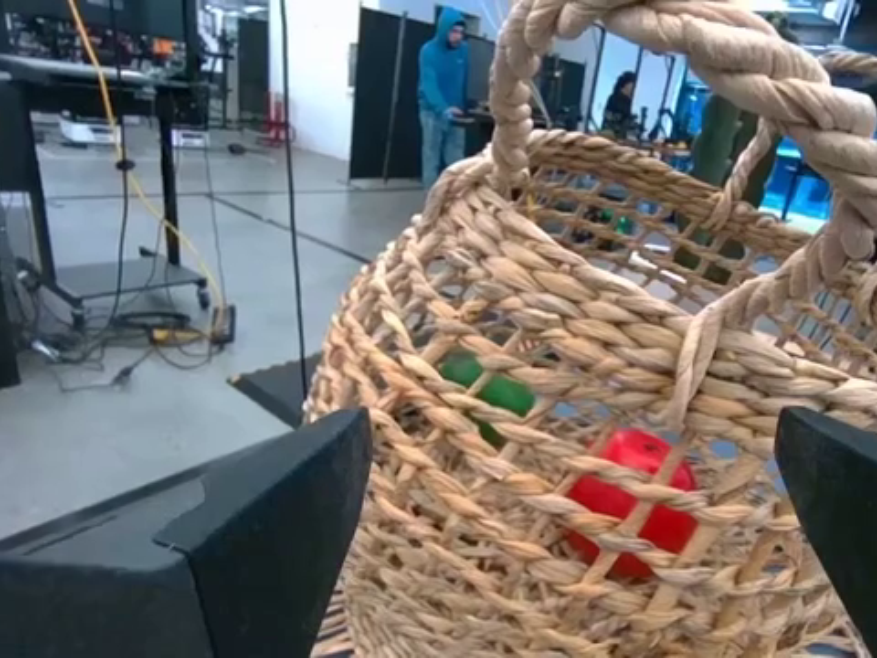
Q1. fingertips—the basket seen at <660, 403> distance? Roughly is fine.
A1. around 3 inches

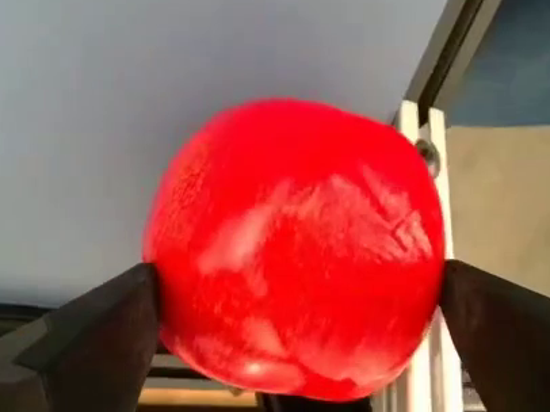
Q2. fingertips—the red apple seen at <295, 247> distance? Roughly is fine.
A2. around 1 inch

